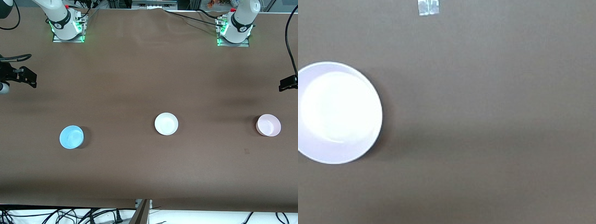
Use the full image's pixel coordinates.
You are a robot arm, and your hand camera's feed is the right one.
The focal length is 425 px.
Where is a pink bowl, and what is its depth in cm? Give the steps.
Position in the image: (332, 113)
Endpoints: (331, 62), (331, 164)
Size in pixels = 164 - 62 = 102 px
True size: about 12.2 cm
Depth = focal length * true size / size in pixels = 425 * 12.2 / 102 = 50.8 cm
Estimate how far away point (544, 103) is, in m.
0.53
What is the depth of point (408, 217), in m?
0.57
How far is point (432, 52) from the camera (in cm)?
51.5
